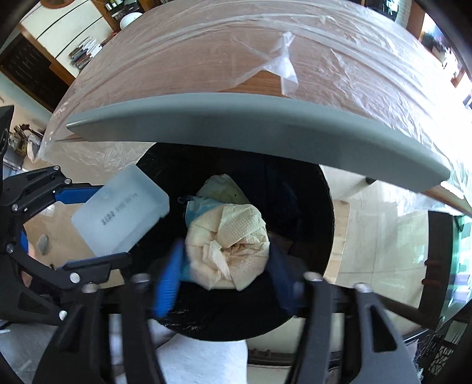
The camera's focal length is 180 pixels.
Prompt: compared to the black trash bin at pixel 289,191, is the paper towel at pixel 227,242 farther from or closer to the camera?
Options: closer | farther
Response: closer

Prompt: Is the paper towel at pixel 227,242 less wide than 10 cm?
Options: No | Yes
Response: Yes

